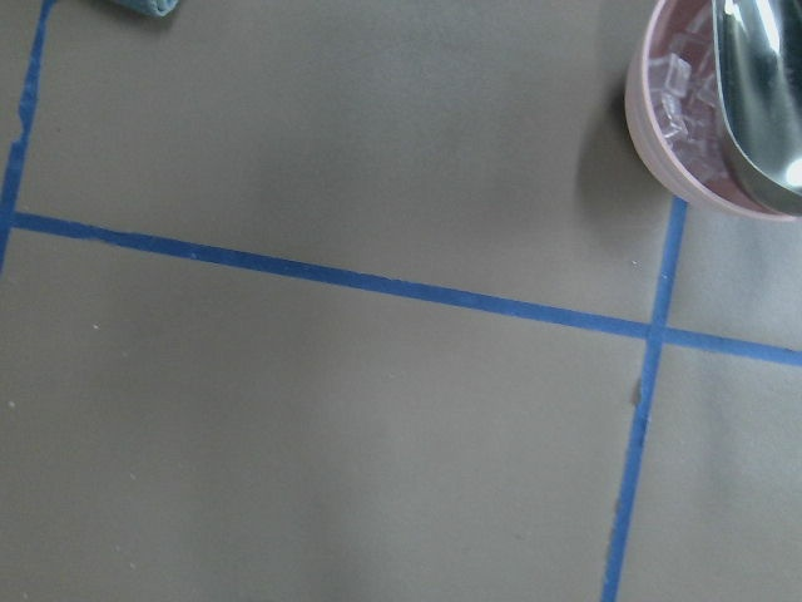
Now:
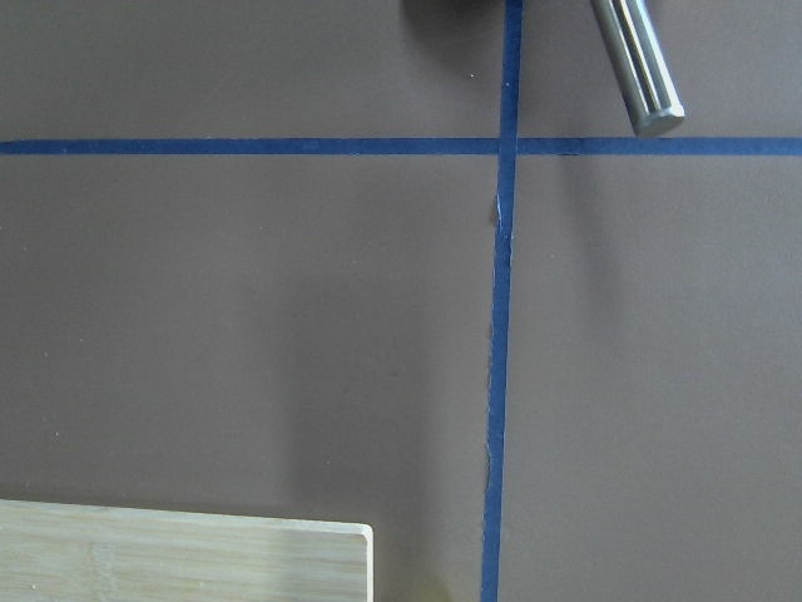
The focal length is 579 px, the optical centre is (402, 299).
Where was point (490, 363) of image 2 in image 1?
[612, 535]
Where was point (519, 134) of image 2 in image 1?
[668, 324]
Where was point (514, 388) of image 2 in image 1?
[631, 561]
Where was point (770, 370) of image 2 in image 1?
out of view
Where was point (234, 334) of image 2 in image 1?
[360, 477]
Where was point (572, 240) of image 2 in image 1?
[701, 429]
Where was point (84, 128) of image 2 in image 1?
[221, 235]
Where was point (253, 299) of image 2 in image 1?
[386, 444]
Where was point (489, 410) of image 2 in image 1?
[605, 580]
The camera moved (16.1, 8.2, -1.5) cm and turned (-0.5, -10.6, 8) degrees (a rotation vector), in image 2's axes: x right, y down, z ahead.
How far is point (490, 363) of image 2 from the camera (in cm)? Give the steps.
Match in image 1: (612, 535)
Lens distortion: small
With the camera's turn undone = (612, 535) rotated by (0.5, 10.6, -8) degrees = (777, 509)
Disparity in x = 777 − 490 = 287 px
Pixels from centre = 777 − 402 = 375 px
Depth = (focal length × move right − pixels from centre × move ahead) / disparity = (579 × 16.1 − 375 × (-1.5)) / 287 = (9321.9 − (-562.5)) / 287 = 9884.4 / 287 = 34.4 cm
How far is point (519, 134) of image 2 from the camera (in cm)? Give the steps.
Match in image 1: (668, 324)
Lens distortion: small
With the camera's turn undone = (668, 324) rotated by (0.5, 10.6, -8) degrees = (812, 272)
Disparity in x = 812 − 519 = 293 px
Pixels from centre = 812 − 402 = 410 px
Depth = (focal length × move right − pixels from centre × move ahead) / disparity = (579 × 16.1 − 410 × (-1.5)) / 293 = (9321.9 − (-615)) / 293 = 9936.9 / 293 = 33.9 cm
